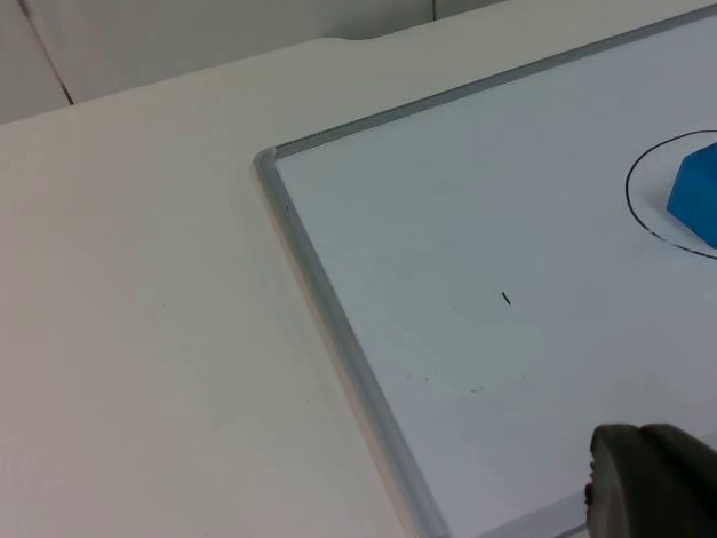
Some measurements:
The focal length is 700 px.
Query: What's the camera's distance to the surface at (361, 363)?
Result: Roughly 46.0 cm
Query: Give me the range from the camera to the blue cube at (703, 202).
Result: Roughly 48.1 cm
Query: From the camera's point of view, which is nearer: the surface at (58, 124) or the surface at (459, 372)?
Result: The surface at (459, 372)
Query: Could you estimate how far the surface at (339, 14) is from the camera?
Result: Roughly 74.9 cm
